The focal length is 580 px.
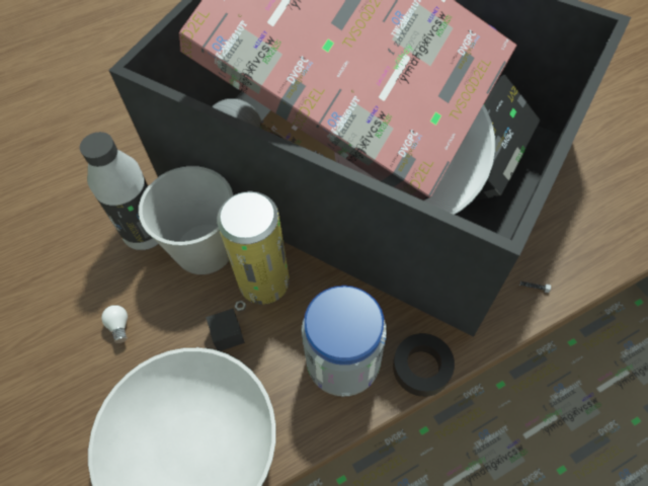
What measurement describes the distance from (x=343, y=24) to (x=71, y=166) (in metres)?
0.394

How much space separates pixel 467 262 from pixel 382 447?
96.6 centimetres

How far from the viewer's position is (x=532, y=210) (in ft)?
1.475

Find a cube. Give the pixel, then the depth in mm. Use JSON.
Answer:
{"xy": [225, 330], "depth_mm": 557}

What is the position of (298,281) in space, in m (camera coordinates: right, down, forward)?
(-0.027, 0.041, 0.612)

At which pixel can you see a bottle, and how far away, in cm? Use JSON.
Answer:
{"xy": [116, 187], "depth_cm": 54.3}

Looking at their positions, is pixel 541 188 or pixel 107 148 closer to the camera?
pixel 541 188

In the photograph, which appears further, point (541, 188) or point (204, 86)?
point (204, 86)

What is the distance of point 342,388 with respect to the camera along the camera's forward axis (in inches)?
20.53

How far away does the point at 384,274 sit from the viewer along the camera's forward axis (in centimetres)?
57.2

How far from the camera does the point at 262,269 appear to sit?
0.531 m

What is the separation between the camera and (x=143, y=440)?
528mm

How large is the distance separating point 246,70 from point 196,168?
0.146 m

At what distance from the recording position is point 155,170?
66.8 centimetres

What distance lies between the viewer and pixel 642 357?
1.418m

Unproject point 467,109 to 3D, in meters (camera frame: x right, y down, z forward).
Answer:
(0.125, -0.116, 0.502)

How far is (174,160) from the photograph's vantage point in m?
0.618

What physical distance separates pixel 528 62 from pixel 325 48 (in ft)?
0.921

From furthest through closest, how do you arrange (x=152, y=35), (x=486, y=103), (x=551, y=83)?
(x=551, y=83)
(x=486, y=103)
(x=152, y=35)

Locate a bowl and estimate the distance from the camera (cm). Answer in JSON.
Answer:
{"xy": [184, 424], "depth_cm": 53.7}

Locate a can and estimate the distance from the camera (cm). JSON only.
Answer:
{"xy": [254, 246], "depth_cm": 49.3}
